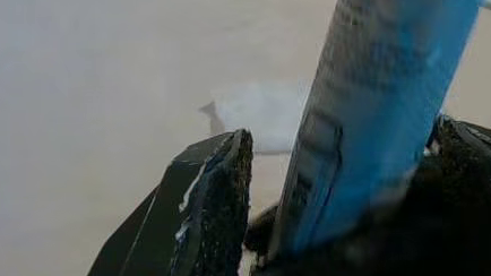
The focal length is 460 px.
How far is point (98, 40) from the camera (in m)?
0.384
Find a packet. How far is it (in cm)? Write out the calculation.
Position in the image: (411, 18)
Endpoints: (335, 8), (460, 59)
Apparent span = √((460 - 335)² + (59 - 8)²) = 135 px
Real span ≈ 2.2 cm
Distance from the camera = focal length × real span / apparent span = 460 × 2.2 / 135 = 7.5 cm
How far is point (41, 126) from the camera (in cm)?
30.1
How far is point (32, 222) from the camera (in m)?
0.251
